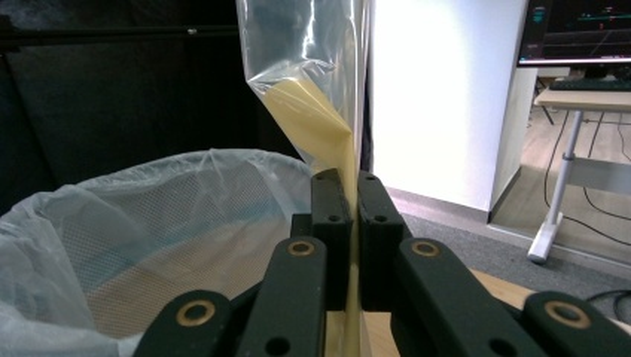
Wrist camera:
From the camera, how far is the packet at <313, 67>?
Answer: 12.8 centimetres
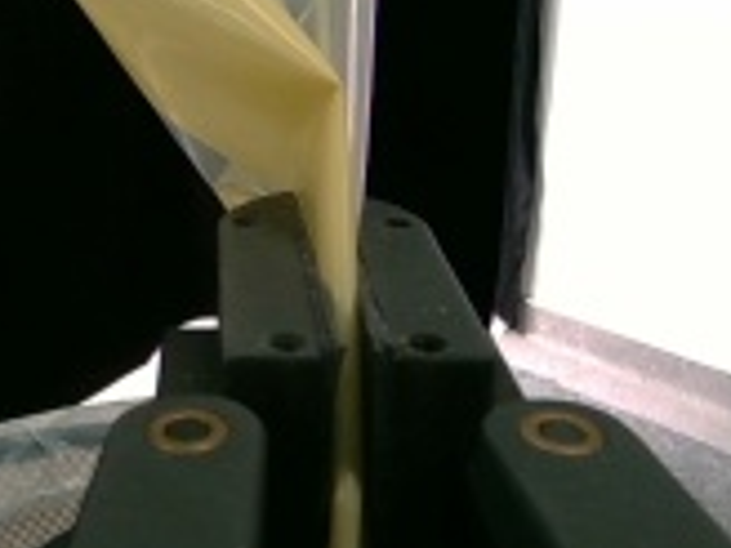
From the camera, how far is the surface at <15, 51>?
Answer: 123.7 centimetres
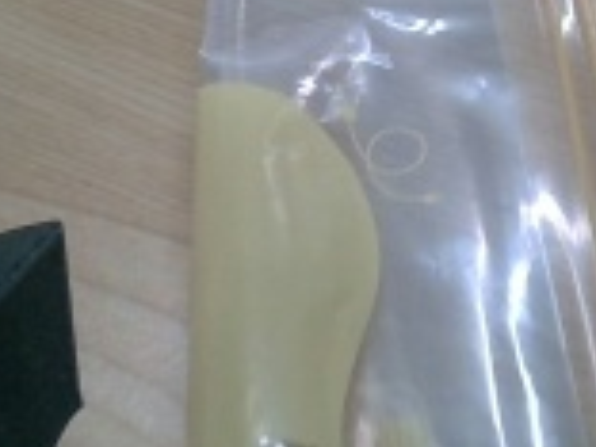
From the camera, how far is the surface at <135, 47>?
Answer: 17.4 centimetres
